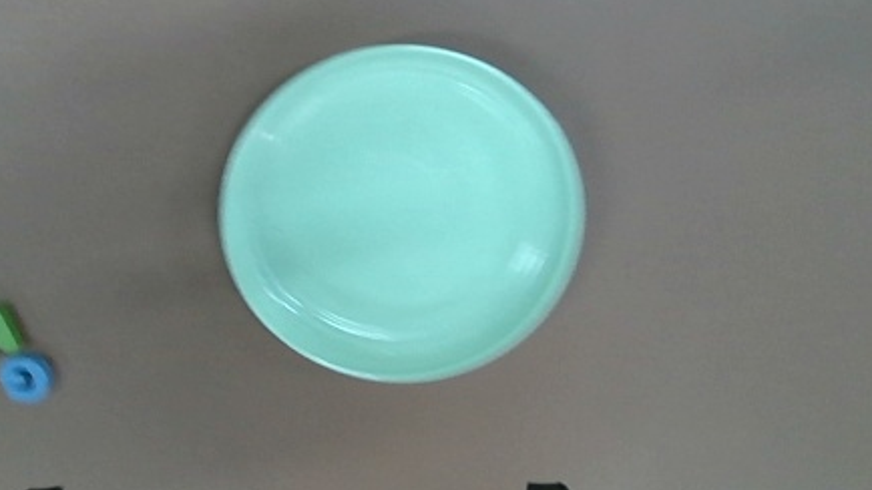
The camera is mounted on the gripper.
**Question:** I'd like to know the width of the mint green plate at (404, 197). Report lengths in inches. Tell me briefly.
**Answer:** The mint green plate at (404, 197) is approximately 7.8 inches in width.

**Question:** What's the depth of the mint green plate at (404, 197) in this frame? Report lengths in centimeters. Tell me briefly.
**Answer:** Measured from the camera, the mint green plate at (404, 197) is 44.9 centimeters away.

